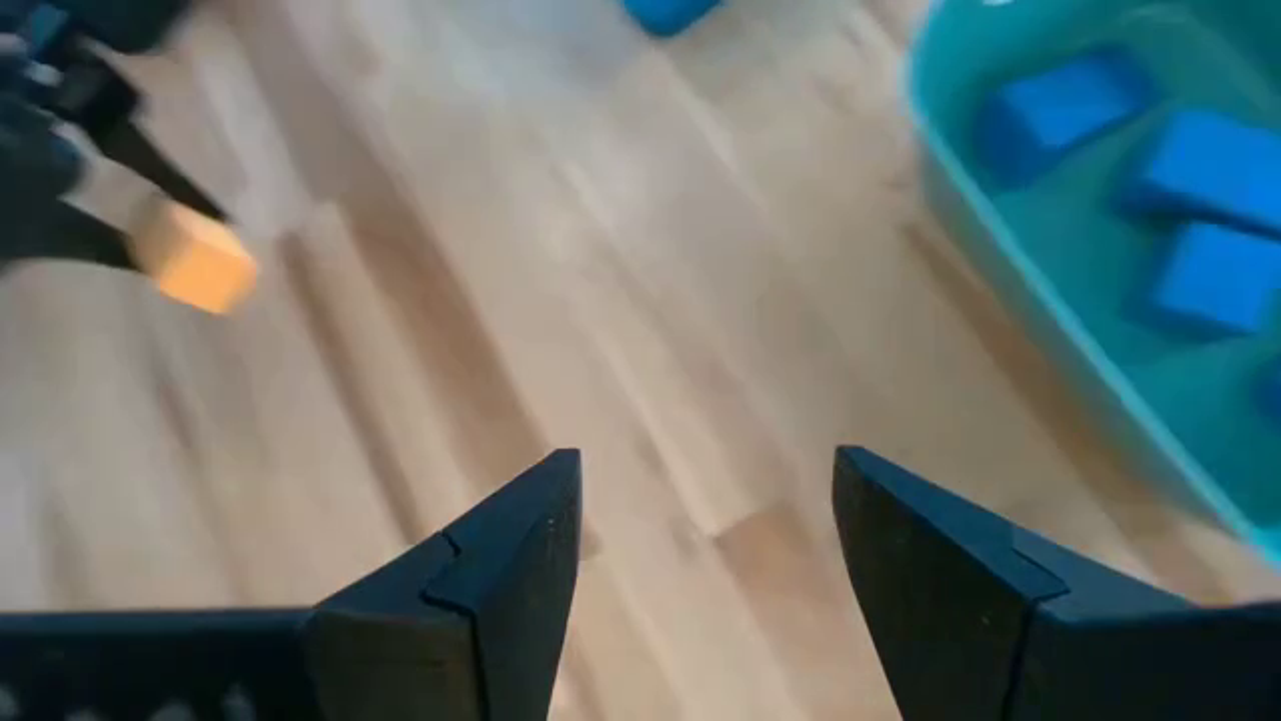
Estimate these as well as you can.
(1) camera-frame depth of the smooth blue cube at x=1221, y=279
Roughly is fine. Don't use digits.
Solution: Twenty-one centimetres
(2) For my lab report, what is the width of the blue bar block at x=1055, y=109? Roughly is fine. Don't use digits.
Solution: Three centimetres
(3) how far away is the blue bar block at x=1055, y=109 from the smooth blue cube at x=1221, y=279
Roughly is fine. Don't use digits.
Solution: Eight centimetres
